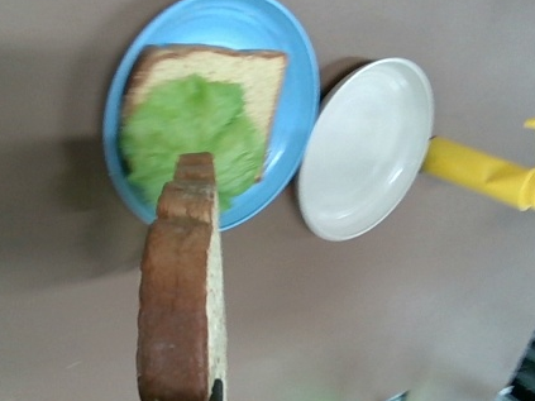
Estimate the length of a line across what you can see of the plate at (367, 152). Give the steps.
Physical size ~ 20.3 cm
Opposite edges: (333, 239), (400, 58)
Apparent size = sqrt((400 - 333)**2 + (239 - 58)**2) = 193 px
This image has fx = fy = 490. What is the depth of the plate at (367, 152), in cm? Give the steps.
Distance = focal length * physical size / apparent size = 490 * 20.3 / 193 = 51.5 cm
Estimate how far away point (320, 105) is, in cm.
47.2
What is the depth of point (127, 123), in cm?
34.4
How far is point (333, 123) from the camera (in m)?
0.50
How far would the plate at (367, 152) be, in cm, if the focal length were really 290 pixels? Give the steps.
Distance = focal length * physical size / apparent size = 290 * 20.3 / 193 = 30.5 cm
